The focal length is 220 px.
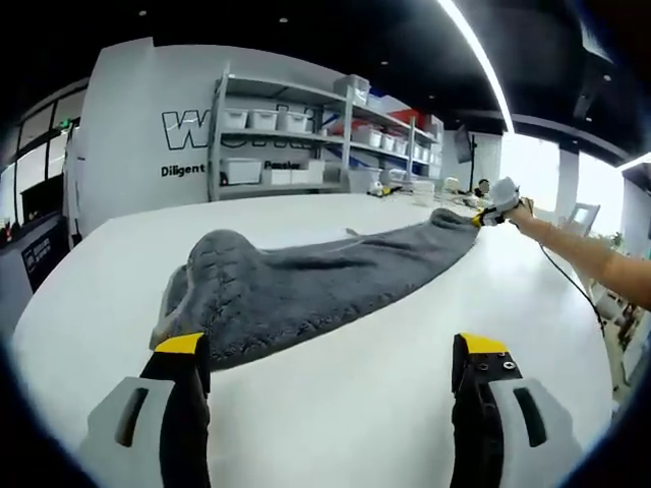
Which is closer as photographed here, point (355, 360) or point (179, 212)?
point (355, 360)

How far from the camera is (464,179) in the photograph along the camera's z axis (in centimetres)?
462.2

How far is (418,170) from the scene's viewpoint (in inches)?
171.10

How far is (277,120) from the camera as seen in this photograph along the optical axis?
204.6cm

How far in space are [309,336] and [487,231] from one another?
0.772 m

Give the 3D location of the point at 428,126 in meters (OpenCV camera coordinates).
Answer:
(2.256, -2.671, 4.026)

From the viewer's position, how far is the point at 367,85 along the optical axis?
7.819 ft

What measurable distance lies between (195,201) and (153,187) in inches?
22.43

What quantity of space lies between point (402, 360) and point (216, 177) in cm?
199.8

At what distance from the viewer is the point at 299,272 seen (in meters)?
0.260

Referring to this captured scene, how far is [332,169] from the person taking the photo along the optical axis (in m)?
2.710

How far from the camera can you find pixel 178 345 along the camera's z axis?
79 millimetres

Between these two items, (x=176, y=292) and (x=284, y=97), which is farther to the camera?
(x=284, y=97)

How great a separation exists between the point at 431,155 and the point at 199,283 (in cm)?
462.0

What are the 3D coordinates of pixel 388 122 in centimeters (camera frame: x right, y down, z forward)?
(96.1, -199.8, 306.9)

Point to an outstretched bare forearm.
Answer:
[580,254]

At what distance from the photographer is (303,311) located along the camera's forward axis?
7.51 inches

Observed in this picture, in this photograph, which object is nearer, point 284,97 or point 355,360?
point 355,360
